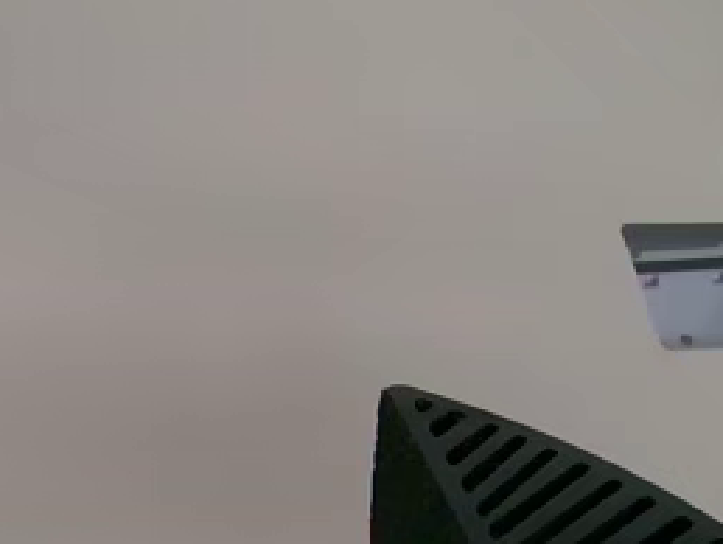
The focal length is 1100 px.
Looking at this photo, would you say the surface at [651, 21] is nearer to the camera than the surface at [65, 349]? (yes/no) No.
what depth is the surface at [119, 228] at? The camera depth at the surface at [119, 228] is 34.9 centimeters.
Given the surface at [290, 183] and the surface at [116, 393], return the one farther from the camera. Of the surface at [290, 183] and the surface at [116, 393], the one farther from the camera is the surface at [290, 183].
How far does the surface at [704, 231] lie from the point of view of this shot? From where the picture was taken, the surface at [704, 231] is about 40.9 centimeters away.
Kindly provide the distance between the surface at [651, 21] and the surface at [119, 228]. In the real scene, the surface at [651, 21] and the surface at [119, 228] are separated by 23.4 centimeters, point to point.
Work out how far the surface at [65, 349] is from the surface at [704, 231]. Measured point to point, the surface at [65, 349] and the surface at [704, 231] are 22.6 centimeters apart.
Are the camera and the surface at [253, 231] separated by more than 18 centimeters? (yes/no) Yes.
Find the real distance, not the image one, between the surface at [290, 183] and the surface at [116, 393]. The straight-line distance between the surface at [290, 183] and the surface at [116, 393] is 10.0 centimeters.
